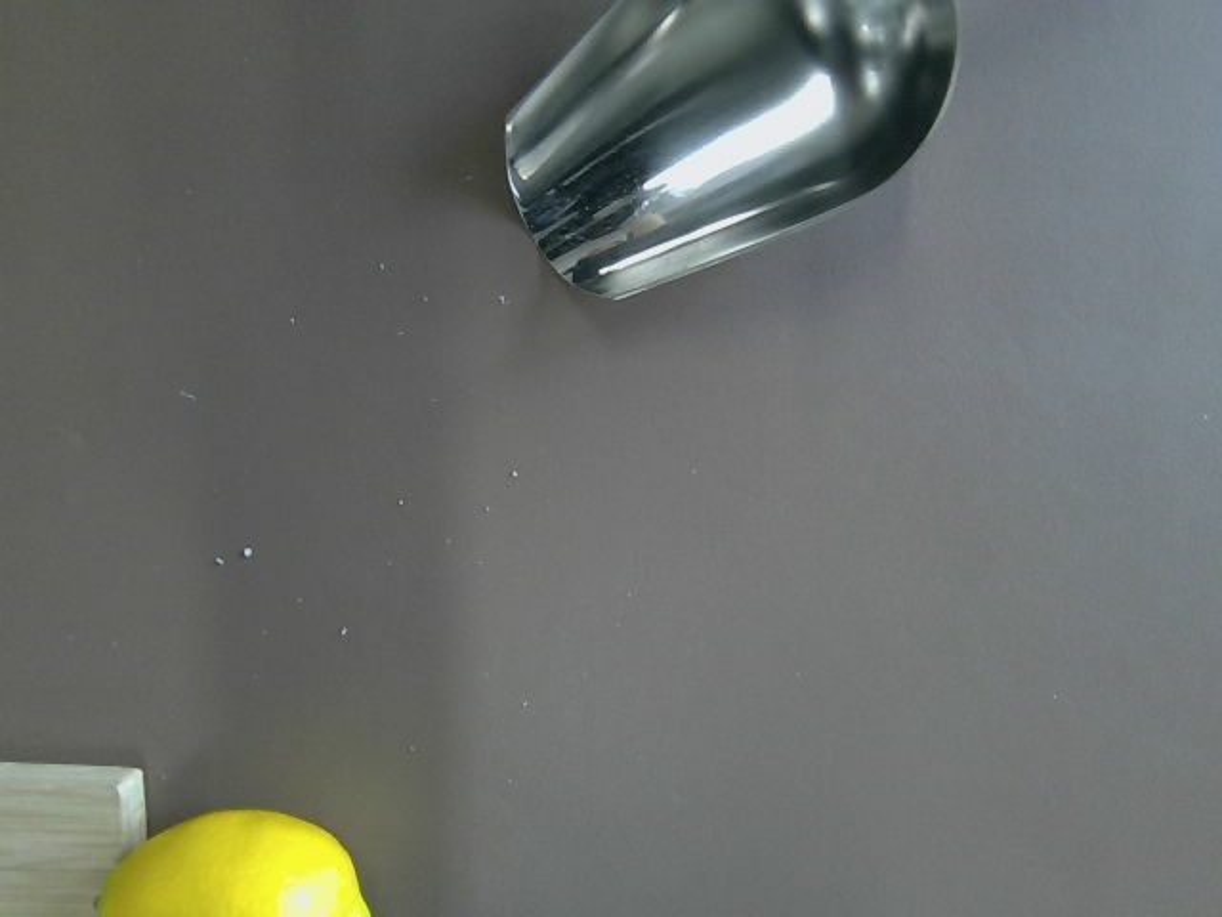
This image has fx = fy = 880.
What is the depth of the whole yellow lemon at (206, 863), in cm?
29.8
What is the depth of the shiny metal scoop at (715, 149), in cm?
28.6
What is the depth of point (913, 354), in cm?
32.1
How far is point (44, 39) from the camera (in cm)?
30.7
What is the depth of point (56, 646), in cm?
33.3
